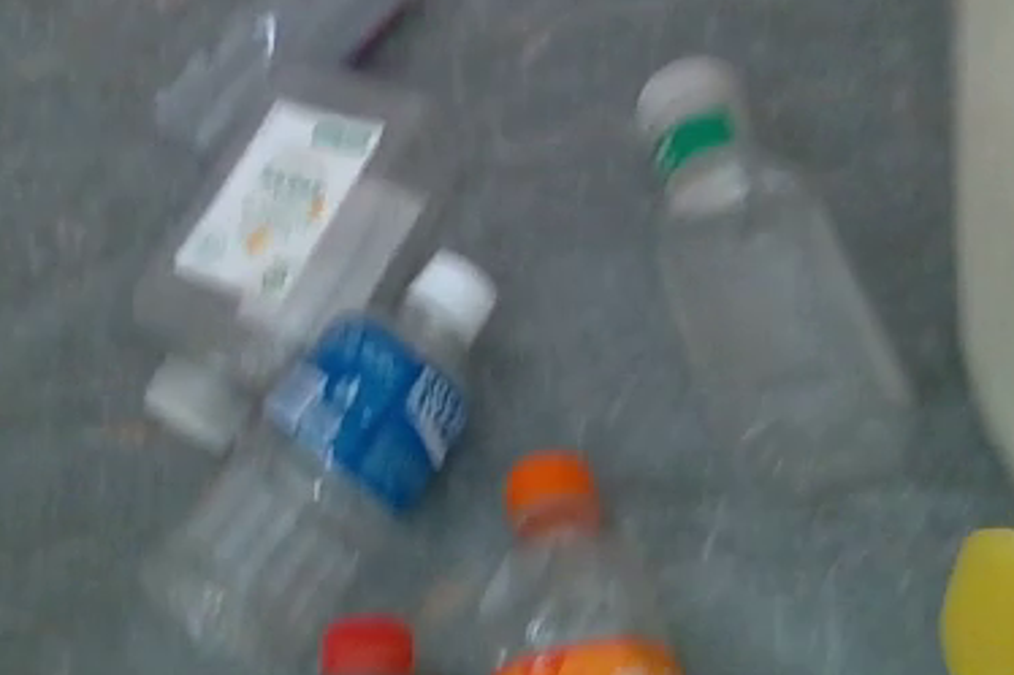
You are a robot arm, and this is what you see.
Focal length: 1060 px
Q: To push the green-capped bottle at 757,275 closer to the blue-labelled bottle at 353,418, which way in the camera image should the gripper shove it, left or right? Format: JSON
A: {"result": "left"}
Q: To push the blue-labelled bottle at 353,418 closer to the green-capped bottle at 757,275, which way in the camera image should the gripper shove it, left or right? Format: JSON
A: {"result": "right"}
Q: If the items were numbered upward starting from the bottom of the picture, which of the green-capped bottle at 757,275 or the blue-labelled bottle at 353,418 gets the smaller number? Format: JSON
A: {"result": "the blue-labelled bottle"}
